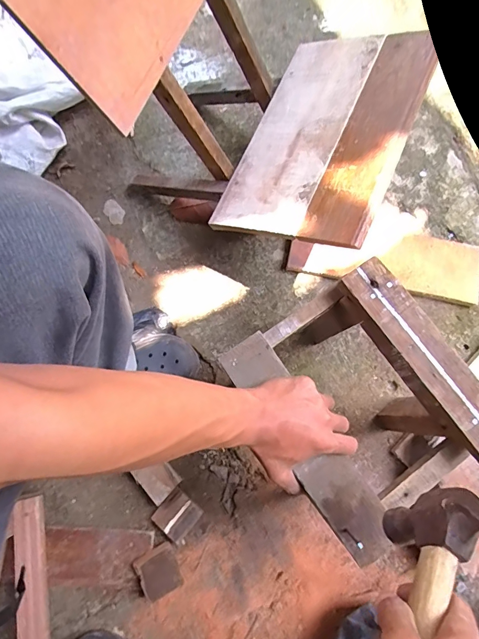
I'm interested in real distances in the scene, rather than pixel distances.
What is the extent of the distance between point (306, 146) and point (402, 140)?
5.06 inches

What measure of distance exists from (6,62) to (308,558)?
1.116 meters

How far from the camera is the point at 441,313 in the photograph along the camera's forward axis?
724mm

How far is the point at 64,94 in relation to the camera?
2.410ft

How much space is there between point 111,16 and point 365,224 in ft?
1.151

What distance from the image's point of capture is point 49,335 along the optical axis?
0.881 feet

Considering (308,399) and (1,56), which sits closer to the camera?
(308,399)

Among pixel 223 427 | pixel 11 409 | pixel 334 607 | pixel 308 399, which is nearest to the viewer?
pixel 11 409

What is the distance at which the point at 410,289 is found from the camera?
0.710 m

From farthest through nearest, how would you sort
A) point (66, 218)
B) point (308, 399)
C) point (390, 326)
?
point (390, 326)
point (308, 399)
point (66, 218)

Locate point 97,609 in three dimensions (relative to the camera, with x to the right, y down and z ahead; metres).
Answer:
(-0.220, 0.451, 0.613)

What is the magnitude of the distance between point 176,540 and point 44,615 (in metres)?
0.193

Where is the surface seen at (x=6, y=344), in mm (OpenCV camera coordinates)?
(-148, 16, 250)

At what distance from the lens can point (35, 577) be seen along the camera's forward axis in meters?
0.535

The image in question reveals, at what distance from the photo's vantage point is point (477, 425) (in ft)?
1.480

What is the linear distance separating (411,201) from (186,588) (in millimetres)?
791

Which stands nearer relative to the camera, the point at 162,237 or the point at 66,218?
the point at 66,218

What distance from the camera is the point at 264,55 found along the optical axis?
2.749ft

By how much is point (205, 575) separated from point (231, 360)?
39.5cm

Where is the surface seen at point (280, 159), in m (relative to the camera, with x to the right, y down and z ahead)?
(0.059, -0.231, 0.568)

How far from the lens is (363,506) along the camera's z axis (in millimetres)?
425

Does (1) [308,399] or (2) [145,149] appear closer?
(1) [308,399]

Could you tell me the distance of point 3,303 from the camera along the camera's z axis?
0.769 ft
